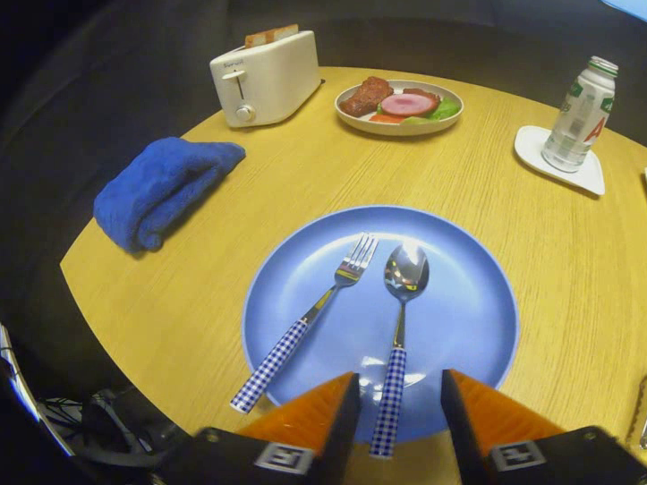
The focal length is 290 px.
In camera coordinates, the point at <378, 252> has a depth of 25.2 centimetres.
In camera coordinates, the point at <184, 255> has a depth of 31.4 centimetres.
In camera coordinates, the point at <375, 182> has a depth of 32.6 centimetres.
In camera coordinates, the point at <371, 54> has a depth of 58.7 centimetres.
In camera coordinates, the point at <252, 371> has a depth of 18.4 centimetres.
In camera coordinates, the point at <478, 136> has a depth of 36.5 centimetres.
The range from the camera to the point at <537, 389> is 14.8 centimetres.
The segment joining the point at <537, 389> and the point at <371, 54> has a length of 80.6 centimetres.
